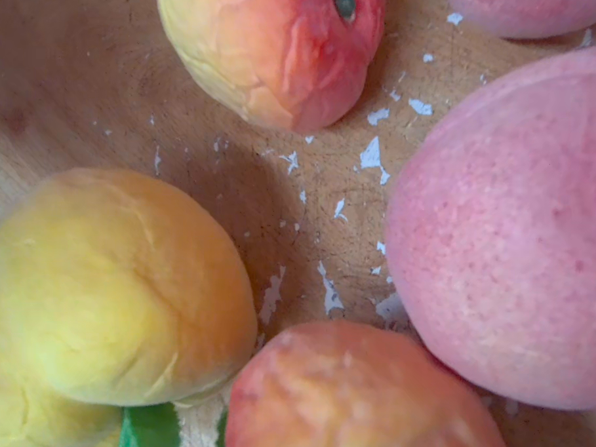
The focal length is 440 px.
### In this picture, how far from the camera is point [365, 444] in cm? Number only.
7.7

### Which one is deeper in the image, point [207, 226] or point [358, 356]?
point [207, 226]

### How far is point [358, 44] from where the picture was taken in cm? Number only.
13.8

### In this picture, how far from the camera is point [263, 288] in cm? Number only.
16.5

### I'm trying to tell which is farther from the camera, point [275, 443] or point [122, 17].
point [122, 17]

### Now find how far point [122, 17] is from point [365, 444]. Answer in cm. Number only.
22.2

